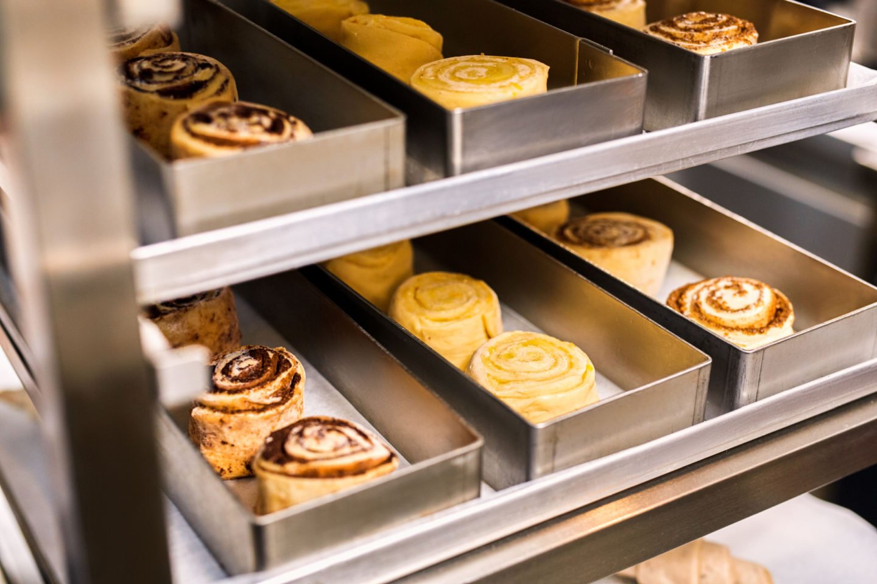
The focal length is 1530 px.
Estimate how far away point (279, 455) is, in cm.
74.3
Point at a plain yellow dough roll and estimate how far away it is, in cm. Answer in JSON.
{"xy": [480, 79], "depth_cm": 78.5}
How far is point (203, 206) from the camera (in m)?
0.653
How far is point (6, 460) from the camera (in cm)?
84.4
